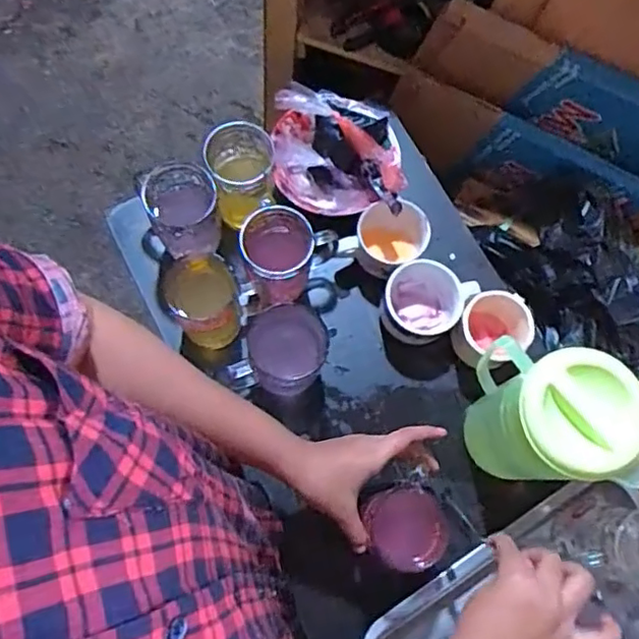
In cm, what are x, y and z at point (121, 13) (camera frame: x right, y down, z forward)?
(-56.6, -87.4, 175.9)

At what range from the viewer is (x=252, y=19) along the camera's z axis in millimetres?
1770

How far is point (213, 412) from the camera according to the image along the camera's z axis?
20.29 inches

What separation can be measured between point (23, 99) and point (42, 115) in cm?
8.1

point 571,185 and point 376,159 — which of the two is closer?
point 376,159

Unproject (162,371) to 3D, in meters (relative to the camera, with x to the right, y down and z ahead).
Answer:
(-0.128, 0.043, 0.500)

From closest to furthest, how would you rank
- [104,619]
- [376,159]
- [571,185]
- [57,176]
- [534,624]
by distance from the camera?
[104,619] → [534,624] → [376,159] → [571,185] → [57,176]

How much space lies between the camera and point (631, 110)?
773 millimetres

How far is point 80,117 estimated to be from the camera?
170.7cm

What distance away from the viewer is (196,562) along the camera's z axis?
312 mm

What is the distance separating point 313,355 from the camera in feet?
1.99

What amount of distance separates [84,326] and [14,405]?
172mm

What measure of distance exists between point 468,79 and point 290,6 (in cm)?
27.0

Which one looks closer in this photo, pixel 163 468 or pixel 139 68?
pixel 163 468

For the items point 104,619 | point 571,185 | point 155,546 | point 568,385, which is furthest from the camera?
point 571,185

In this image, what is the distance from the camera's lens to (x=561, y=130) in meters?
0.83

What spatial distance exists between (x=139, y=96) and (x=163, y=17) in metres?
0.27

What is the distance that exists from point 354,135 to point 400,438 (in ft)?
1.19

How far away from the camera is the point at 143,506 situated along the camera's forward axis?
287 millimetres

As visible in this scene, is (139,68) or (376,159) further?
(139,68)

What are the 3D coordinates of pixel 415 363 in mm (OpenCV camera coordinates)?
(115, 53, 734)

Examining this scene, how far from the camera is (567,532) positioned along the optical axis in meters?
0.67

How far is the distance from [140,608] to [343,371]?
1.554 ft
